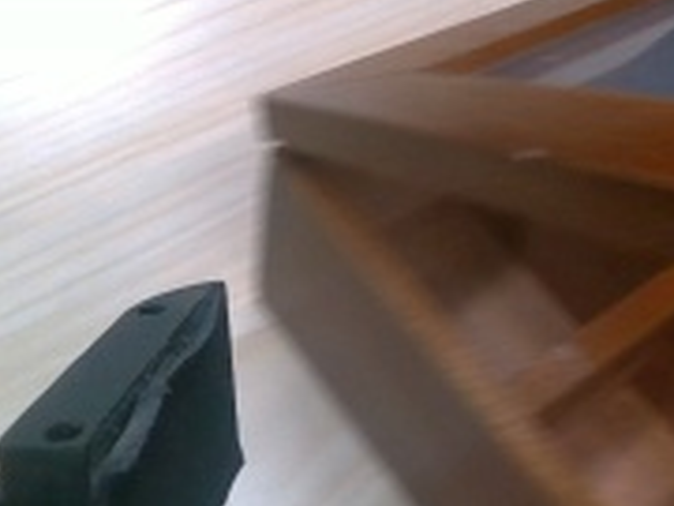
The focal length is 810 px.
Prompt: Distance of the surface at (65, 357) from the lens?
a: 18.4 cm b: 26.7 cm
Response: a

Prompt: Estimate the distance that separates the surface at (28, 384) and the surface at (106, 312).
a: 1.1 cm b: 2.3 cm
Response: b

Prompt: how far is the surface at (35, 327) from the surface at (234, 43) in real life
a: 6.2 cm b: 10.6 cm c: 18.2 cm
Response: b

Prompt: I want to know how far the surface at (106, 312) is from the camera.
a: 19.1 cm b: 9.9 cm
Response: a

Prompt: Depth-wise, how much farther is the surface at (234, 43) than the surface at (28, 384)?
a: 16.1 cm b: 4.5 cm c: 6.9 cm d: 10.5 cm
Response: c

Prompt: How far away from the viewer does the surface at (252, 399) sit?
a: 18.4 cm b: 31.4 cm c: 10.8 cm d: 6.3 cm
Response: a

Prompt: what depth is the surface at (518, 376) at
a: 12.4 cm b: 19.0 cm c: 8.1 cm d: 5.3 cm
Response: b

